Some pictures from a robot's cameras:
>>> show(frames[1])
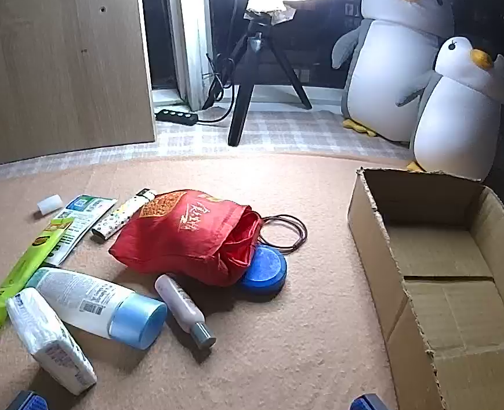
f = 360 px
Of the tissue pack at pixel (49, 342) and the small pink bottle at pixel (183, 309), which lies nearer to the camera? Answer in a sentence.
When the tissue pack at pixel (49, 342) and the small pink bottle at pixel (183, 309) are compared by distance to the camera, the closer is the tissue pack.

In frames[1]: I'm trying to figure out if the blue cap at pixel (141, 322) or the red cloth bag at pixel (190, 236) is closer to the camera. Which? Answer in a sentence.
Comparing the blue cap at pixel (141, 322) with the red cloth bag at pixel (190, 236), the nearer to the camera is the blue cap.

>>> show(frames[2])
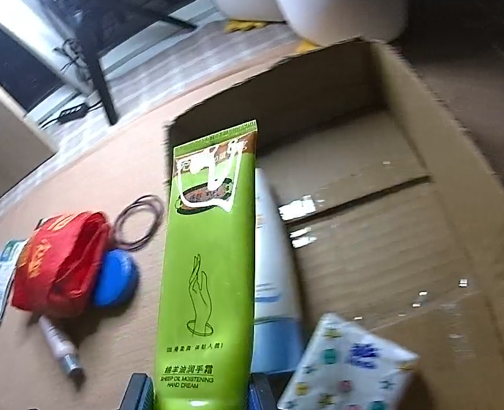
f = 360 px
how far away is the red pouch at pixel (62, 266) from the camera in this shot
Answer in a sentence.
The distance between the lens and the red pouch at pixel (62, 266) is 26.1 cm.

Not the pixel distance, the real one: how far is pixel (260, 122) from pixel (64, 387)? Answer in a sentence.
The estimated distance from pixel (64, 387) to pixel (260, 122) is 27.8 cm.

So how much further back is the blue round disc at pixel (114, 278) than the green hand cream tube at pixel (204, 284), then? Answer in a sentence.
Behind the green hand cream tube at pixel (204, 284), at a greater camera distance, sits the blue round disc at pixel (114, 278), by 14.6 cm.

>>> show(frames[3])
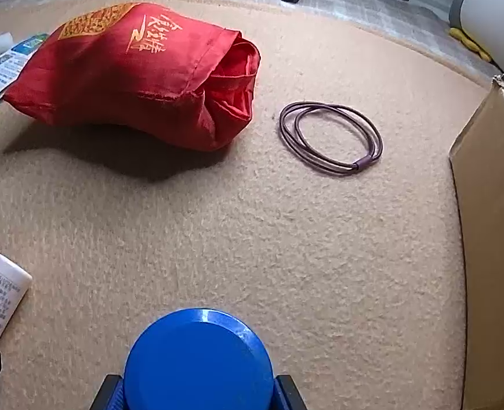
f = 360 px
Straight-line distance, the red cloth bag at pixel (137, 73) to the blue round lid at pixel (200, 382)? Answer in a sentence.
The 3D distance between the red cloth bag at pixel (137, 73) and the blue round lid at pixel (200, 382) comes to 12.5 cm.

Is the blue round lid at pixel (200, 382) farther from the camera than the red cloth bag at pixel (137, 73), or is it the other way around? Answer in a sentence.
Of the blue round lid at pixel (200, 382) and the red cloth bag at pixel (137, 73), the one with the larger depth is the red cloth bag.

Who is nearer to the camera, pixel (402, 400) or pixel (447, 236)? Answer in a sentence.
Between pixel (402, 400) and pixel (447, 236), the one that comes first in depth is pixel (402, 400).

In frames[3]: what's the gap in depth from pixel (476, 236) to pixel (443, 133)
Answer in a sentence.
The distance from the camera to pixel (443, 133) exceeds that to pixel (476, 236) by 6.0 cm.

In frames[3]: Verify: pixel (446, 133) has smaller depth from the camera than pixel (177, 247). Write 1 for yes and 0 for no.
0

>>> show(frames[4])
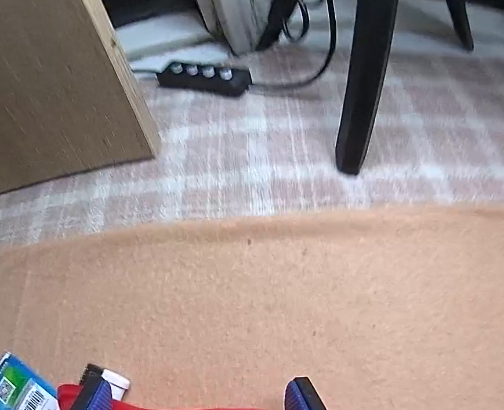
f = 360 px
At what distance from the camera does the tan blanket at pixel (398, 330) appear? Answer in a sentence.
In this image, the depth of the tan blanket at pixel (398, 330) is roughly 14.0 cm.

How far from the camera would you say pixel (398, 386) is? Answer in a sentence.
Along the camera's viewing axis, pixel (398, 386) is 12.6 cm out.

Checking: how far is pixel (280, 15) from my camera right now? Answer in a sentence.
In this image, the depth of pixel (280, 15) is roughly 24.3 cm.

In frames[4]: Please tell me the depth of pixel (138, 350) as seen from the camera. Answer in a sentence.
Relative to the camera, pixel (138, 350) sits at a depth of 15.1 cm.

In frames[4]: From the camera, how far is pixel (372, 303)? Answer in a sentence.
The depth of pixel (372, 303) is 14.9 cm.

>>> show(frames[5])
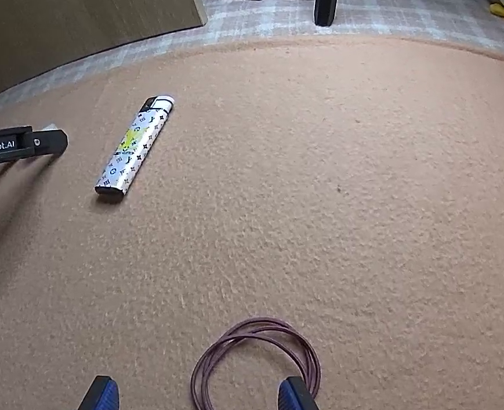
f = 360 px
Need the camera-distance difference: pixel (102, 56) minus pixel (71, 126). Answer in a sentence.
The additional distance from the camera to pixel (102, 56), beyond pixel (71, 126), is 6.8 cm.

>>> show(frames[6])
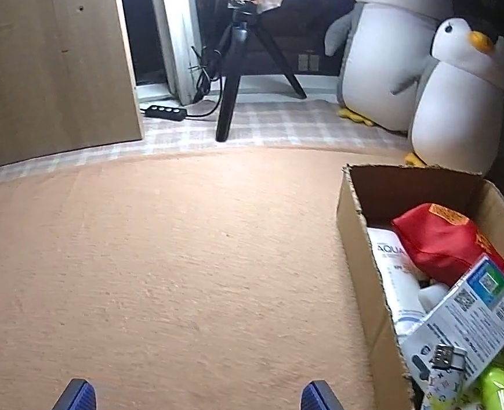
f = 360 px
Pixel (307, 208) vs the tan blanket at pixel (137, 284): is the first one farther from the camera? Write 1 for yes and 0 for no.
1

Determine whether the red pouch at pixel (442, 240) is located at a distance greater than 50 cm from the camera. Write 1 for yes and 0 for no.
0

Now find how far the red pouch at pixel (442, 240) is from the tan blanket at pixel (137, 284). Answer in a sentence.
The actual distance between the tan blanket at pixel (137, 284) and the red pouch at pixel (442, 240) is close to 26.2 cm.

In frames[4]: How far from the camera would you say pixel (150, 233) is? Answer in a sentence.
In camera coordinates, pixel (150, 233) has a depth of 18.7 cm.

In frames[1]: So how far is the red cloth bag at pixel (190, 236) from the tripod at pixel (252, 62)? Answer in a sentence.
From the red cloth bag at pixel (190, 236) to the tripod at pixel (252, 62) it is 30.0 cm.

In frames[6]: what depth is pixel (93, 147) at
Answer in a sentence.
The estimated depth of pixel (93, 147) from the camera is 49.0 cm.

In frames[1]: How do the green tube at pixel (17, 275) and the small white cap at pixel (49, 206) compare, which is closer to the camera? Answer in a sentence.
Of the green tube at pixel (17, 275) and the small white cap at pixel (49, 206), the shallower in depth is the green tube.

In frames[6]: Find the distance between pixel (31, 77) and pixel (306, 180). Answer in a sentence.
Between pixel (31, 77) and pixel (306, 180), the distance is 39.9 cm.

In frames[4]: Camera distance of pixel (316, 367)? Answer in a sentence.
Seen from the camera, pixel (316, 367) lies at a depth of 13.6 cm.

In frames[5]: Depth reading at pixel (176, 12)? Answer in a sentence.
The camera is separated from pixel (176, 12) by 30.8 cm.

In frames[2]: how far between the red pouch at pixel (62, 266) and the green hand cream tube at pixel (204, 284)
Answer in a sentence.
The estimated distance from the green hand cream tube at pixel (204, 284) to the red pouch at pixel (62, 266) is 19.6 cm.

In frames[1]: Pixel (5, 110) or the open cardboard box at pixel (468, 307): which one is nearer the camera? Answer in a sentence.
Depth-wise, of pixel (5, 110) and the open cardboard box at pixel (468, 307), the nearer is the open cardboard box at pixel (468, 307).

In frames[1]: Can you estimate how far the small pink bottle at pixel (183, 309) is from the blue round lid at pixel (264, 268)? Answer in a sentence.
The direct distance between the blue round lid at pixel (264, 268) and the small pink bottle at pixel (183, 309) works out to 7.9 cm.

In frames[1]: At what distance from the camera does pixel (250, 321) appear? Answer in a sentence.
In camera coordinates, pixel (250, 321) has a depth of 27.8 cm.

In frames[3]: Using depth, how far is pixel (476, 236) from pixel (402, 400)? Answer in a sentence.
In the real scene, pixel (476, 236) and pixel (402, 400) are separated by 8.6 cm, point to point.

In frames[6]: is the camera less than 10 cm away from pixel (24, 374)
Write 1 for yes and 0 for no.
0

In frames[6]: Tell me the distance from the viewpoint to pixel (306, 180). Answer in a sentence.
The camera sees pixel (306, 180) at a depth of 40.5 cm.

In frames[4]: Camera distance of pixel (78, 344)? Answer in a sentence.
Seen from the camera, pixel (78, 344) lies at a depth of 15.6 cm.

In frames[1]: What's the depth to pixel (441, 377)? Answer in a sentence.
From the lens, pixel (441, 377) is about 23.7 cm away.

